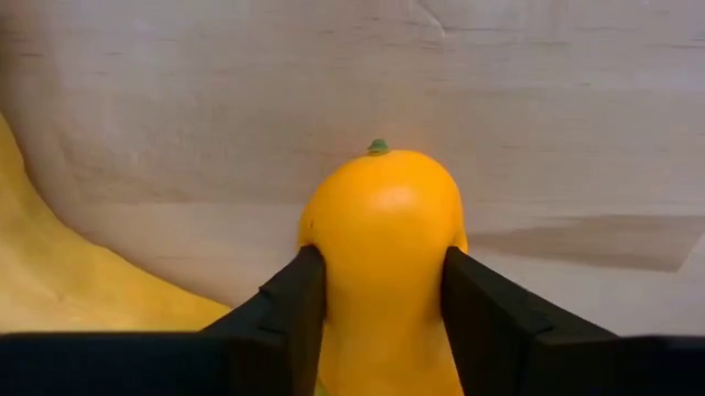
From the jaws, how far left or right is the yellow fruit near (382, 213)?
Estimate: 0.003 m left.
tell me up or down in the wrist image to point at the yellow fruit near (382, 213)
Up, toward the yellow fruit near (382, 213).
